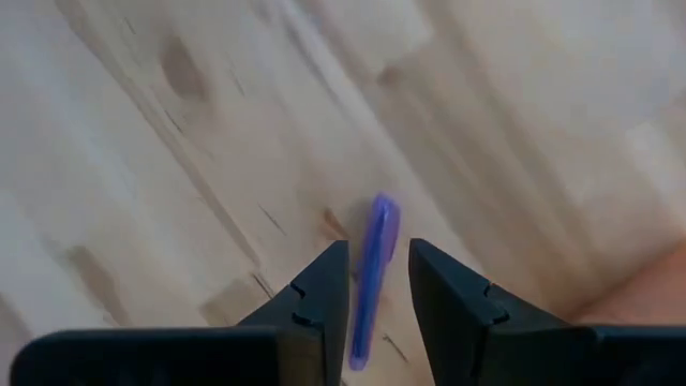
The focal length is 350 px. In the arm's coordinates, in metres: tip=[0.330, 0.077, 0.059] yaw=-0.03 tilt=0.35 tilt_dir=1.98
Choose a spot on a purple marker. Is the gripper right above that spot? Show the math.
Purple marker: pixel (384, 218)
Where the gripper would land: (391, 225)
Offset right in the picture: about -0.004 m
Offset up in the picture: about 0.004 m
Picture right, in the arm's axes = (cos(yaw), sin(yaw)) = (cos(-0.03), sin(-0.03)) = (1.000, -0.030)
Picture up, in the arm's axes = (-sin(yaw), cos(yaw)) = (0.030, 1.000)
Move = offset right * picture right + offset up * picture up = -0.004 * (1.000, -0.030) + 0.004 * (0.030, 1.000) = (-0.004, 0.004) m
New position = tip + move = (0.330, 0.077) + (-0.004, 0.004) = (0.326, 0.081) m
Distance to move = sqrt((-0.004)^2 + 0.004^2) = 0.006 m
Lined up (within 0.02 m)? 0.006 < 0.02, so yes
